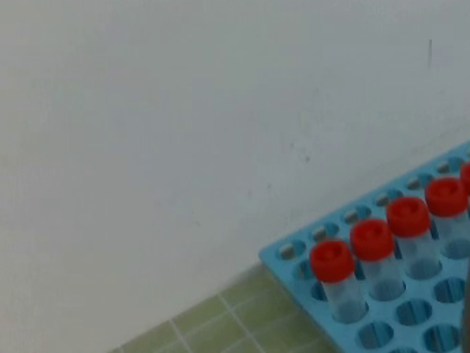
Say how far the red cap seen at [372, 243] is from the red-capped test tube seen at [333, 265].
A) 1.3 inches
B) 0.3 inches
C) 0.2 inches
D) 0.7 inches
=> A
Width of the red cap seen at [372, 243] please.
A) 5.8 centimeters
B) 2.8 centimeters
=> B
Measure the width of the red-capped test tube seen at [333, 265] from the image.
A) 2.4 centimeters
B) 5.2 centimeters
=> A
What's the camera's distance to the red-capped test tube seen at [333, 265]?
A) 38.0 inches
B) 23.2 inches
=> B
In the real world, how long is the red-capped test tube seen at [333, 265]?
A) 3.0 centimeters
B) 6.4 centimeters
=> B
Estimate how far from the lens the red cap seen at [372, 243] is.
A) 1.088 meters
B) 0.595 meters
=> B
